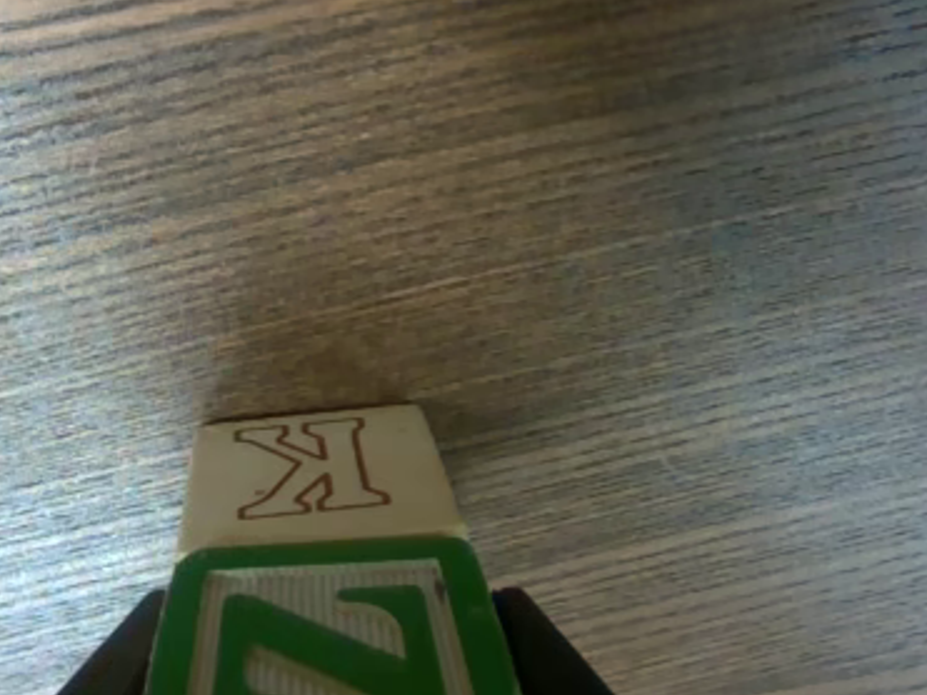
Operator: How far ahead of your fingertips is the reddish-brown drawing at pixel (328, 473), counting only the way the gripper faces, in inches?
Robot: 0.3 inches.
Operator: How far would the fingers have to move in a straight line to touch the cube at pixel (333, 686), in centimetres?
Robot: 2.9 centimetres.
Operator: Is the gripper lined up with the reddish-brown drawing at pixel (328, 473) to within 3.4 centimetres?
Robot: Yes.
